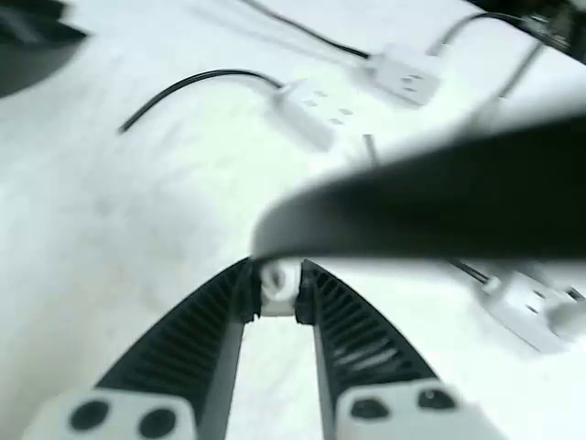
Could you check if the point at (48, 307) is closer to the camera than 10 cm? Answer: no
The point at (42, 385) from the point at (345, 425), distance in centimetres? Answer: 19.7
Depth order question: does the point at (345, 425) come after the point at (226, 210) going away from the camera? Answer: no
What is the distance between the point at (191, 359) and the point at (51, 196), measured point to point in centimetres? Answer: 21.4
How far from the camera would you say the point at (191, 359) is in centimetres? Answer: 9.0
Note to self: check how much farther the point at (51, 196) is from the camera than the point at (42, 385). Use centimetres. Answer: 4.9
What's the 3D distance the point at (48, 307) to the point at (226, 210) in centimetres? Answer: 11.2
